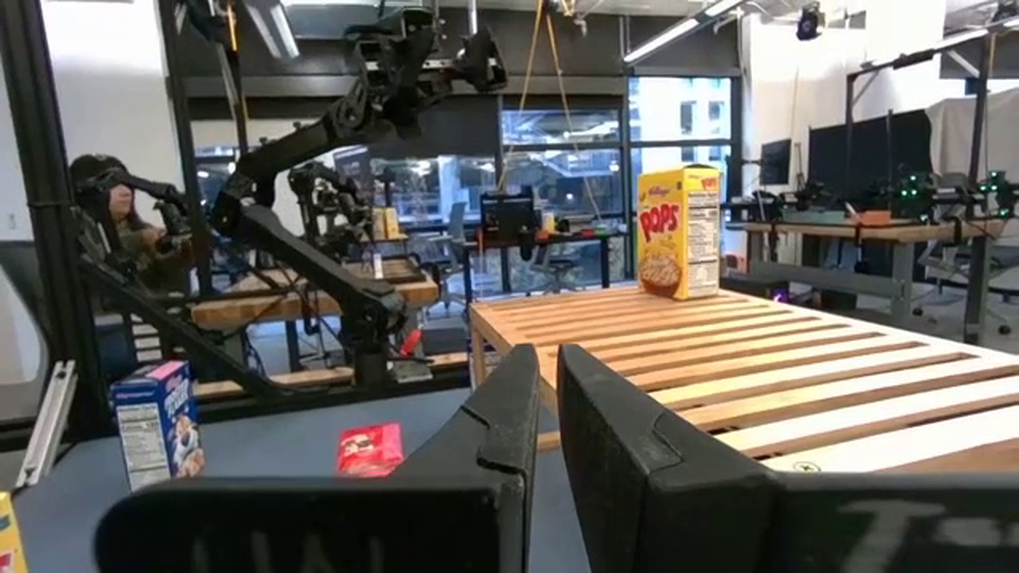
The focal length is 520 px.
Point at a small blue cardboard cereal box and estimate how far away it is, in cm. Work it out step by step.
Location: (153, 395)
Opposite edges: (120, 432), (195, 416)
Size in pixels = √((195 - 120)² + (432 - 416)²) = 77 px
Physical size ≈ 8.0 cm
Depth = focal length × physical size / size in pixels = 520 × 8.0 / 77 = 54.0 cm
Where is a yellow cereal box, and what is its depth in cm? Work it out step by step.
Location: (677, 193)
Opposite edges: (637, 231), (718, 232)
Size in pixels = √((718 - 637)² + (232 - 231)²) = 81 px
Physical size ≈ 8.1 cm
Depth = focal length × physical size / size in pixels = 520 × 8.1 / 81 = 52.0 cm
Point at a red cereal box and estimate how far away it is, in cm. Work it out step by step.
Location: (370, 456)
Opposite edges: (338, 450), (402, 450)
Size in pixels = 402 - 338 = 64 px
Physical size ≈ 4.3 cm
Depth = focal length × physical size / size in pixels = 520 × 4.3 / 64 = 34.9 cm
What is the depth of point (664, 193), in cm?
49.6
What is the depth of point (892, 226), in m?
3.183
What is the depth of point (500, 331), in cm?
41.4
